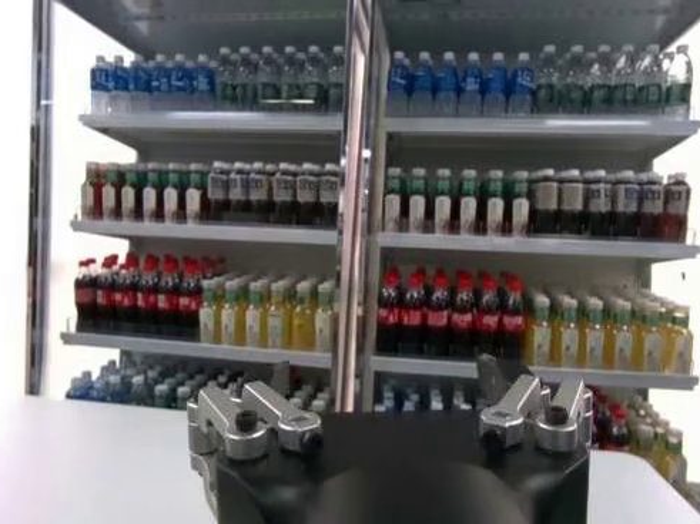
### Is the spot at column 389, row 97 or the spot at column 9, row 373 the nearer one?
spot at column 389, row 97

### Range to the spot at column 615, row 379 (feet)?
4.0

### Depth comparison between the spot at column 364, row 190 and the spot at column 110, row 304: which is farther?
spot at column 110, row 304

